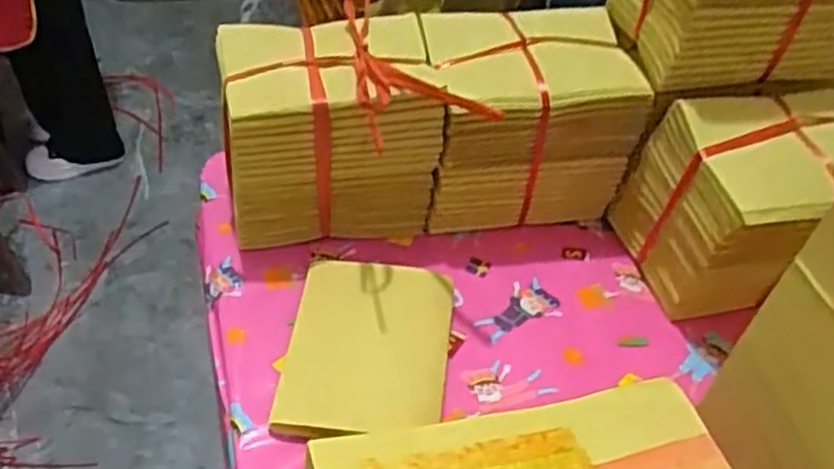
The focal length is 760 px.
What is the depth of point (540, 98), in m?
0.596
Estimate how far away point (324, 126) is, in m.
0.572
